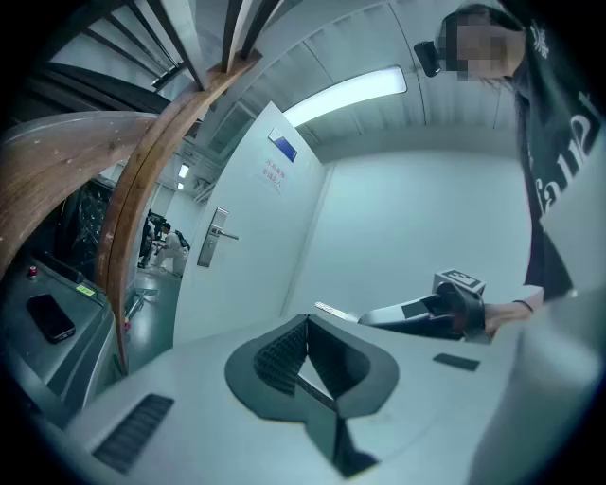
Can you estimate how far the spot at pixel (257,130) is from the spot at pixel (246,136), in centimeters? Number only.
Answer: 10.5
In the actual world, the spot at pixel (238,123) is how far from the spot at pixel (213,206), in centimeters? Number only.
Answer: 194.1
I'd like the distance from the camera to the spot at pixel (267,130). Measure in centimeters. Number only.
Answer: 84.1
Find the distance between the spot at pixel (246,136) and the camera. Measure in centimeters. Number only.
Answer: 74.5
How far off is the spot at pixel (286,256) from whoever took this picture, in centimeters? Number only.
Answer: 122.4
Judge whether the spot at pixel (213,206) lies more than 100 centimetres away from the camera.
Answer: No
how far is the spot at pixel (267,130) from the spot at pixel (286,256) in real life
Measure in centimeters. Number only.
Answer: 99.5
